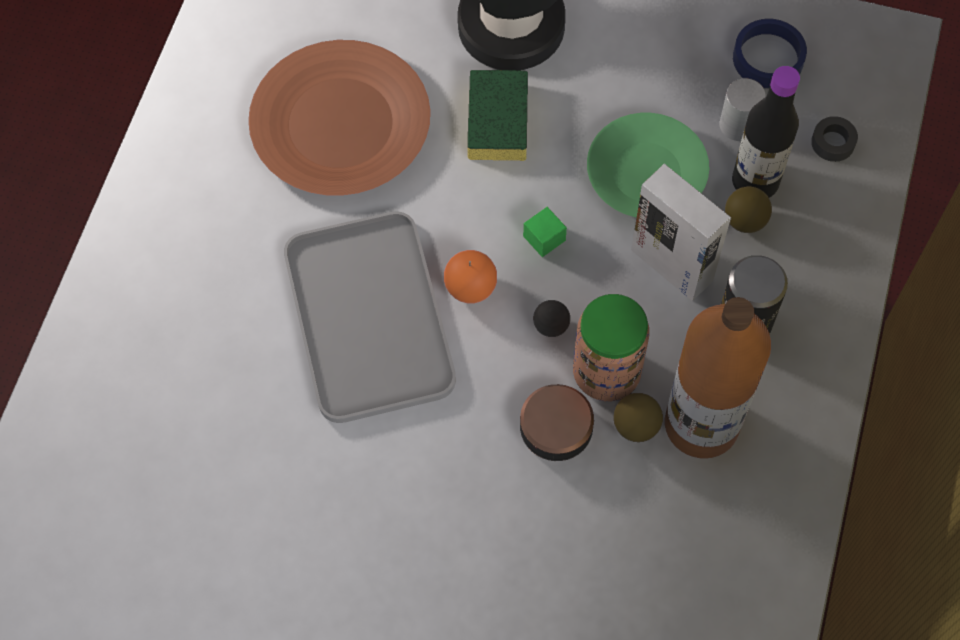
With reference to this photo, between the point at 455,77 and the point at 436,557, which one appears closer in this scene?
the point at 436,557

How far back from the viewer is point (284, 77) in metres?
2.034

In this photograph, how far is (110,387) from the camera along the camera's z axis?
6.149 feet

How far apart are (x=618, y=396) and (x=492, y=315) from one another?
7.30 inches

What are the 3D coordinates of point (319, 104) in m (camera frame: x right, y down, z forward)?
(-0.206, -0.276, 2.029)

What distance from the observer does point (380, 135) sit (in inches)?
79.09

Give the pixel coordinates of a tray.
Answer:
[369, 317]

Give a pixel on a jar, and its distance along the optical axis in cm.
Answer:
[610,347], 173.8 cm

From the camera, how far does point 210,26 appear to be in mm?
2086

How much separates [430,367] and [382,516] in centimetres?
19.0

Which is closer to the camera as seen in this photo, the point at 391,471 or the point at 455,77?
the point at 391,471

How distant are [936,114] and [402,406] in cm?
164.4

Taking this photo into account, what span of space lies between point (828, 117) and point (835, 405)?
383 mm

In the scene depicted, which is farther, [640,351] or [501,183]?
[501,183]

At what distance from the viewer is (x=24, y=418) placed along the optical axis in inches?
73.19

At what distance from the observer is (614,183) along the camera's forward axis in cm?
197.5

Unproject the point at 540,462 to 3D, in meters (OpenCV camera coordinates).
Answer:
(0.070, 0.165, 1.829)

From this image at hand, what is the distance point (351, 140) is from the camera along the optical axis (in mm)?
2006

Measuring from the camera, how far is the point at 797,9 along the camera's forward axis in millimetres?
2086
